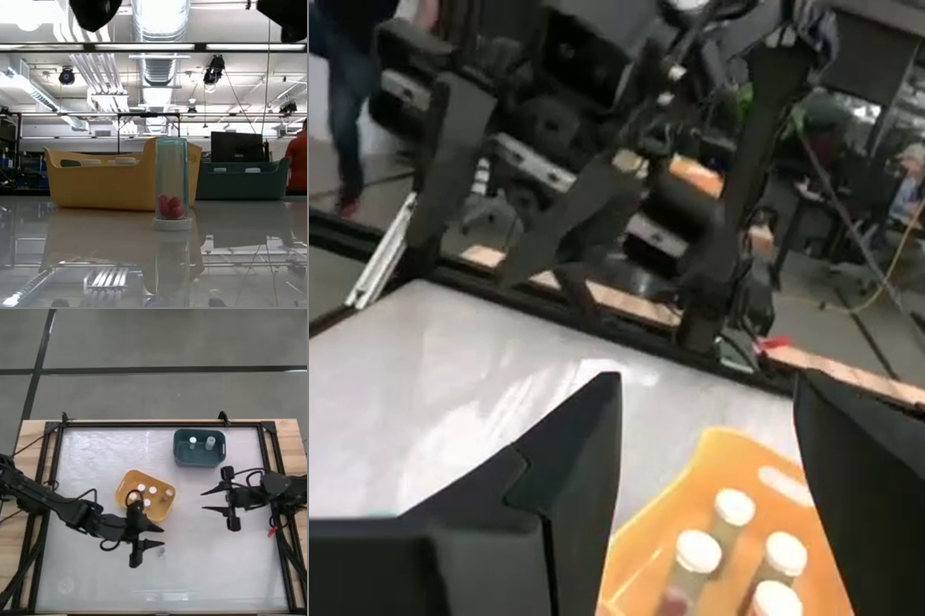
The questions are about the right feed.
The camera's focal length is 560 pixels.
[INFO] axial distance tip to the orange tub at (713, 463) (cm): 25.7
